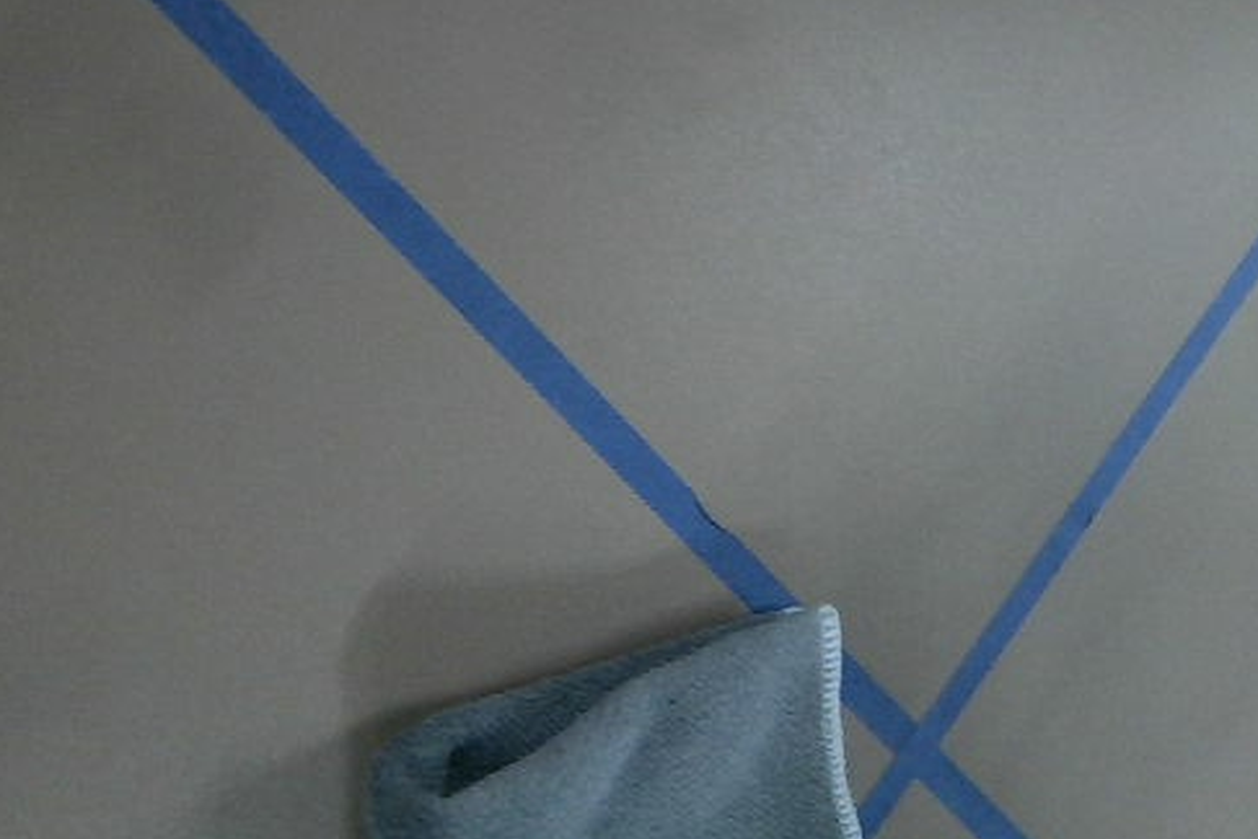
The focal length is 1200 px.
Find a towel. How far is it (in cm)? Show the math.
Pixel: (676, 762)
Edges: (370, 795), (838, 743)
Size in pixels = sqrt((838 - 370)**2 + (795 - 743)**2) = 471 px
Physical size ~ 10.6 cm
Depth = focal length * physical size / size in pixels = 1200 * 10.6 / 471 = 27.0 cm
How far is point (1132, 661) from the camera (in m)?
0.36
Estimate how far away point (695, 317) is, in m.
0.28
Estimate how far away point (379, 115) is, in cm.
24.8
